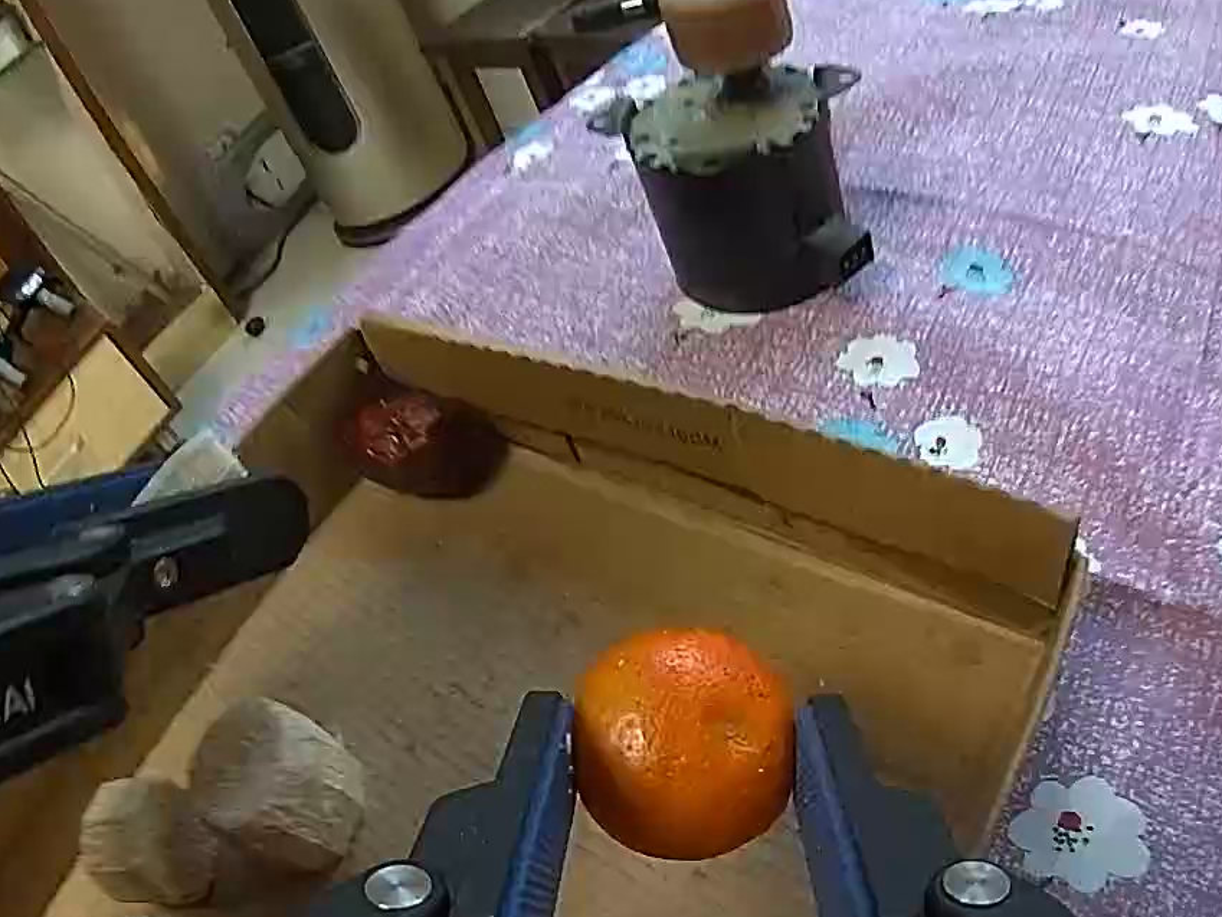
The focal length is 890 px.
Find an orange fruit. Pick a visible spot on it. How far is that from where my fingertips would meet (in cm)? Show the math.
Where the fingertips would meet: at (686, 736), depth ≈ 12.9 cm
Orange fruit: at (682, 723), depth ≈ 11.4 cm
Ahead = object depth − fingertip depth = 11.4 − 12.9 = -1.5 cm
Right of the fingertips ≈ -0.1 cm
Down from the fingertips ≈ -0.6 cm
Total distance = √(ahead² + right² + down²) = √((-1.5)² + (-0.1)² + (-0.6)²) = 1.6 cm
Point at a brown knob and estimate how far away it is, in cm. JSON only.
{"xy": [723, 9], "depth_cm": 19.9}
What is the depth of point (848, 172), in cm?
28.0
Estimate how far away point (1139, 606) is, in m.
0.167
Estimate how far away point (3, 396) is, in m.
1.321
